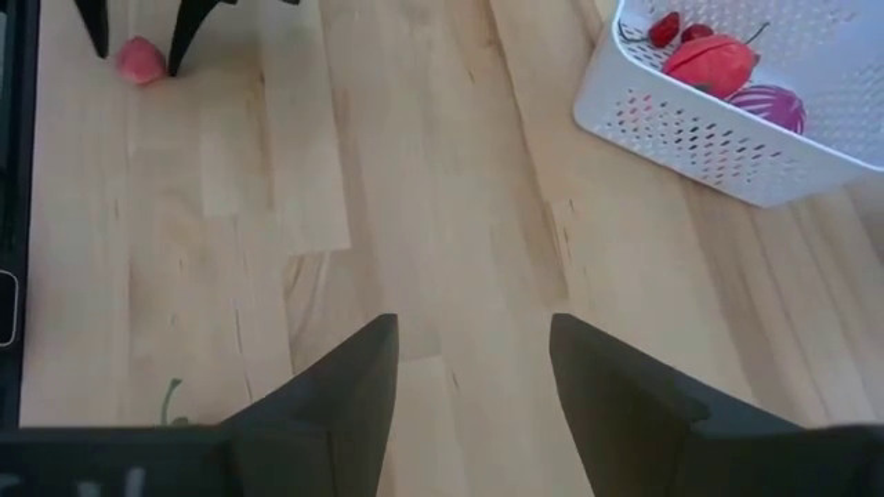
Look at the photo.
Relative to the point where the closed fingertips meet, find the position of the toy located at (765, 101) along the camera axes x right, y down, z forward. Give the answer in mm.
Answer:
221, -125, 204
